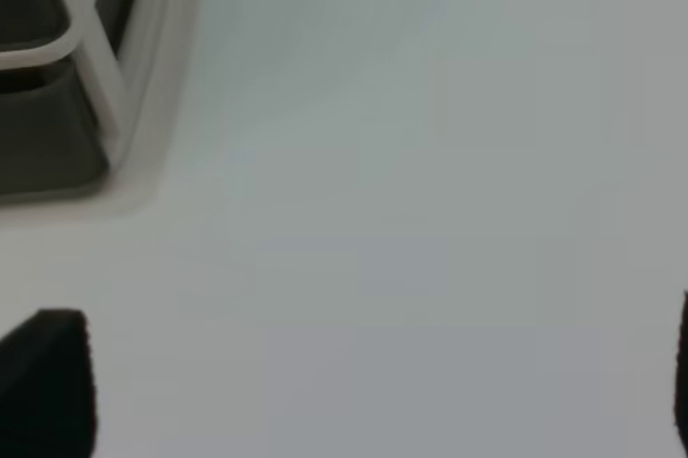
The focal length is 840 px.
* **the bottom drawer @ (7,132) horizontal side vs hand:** Left
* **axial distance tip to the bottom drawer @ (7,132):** 340 millimetres
